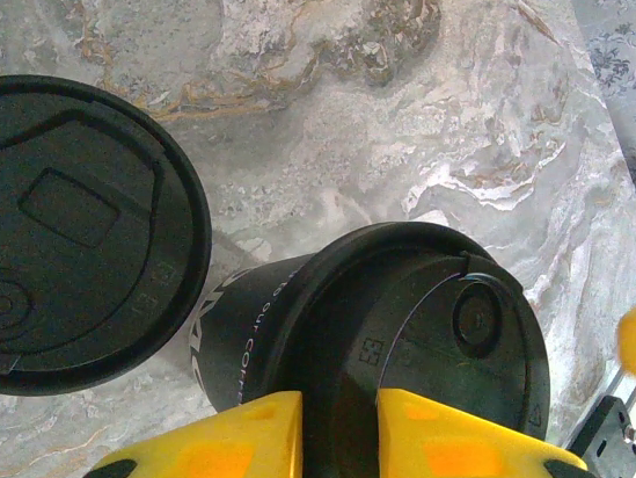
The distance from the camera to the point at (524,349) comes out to 12.4 cm.
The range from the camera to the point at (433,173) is 26.9 cm.
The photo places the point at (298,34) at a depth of 22.6 cm.
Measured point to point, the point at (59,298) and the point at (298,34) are 16.8 cm apart.
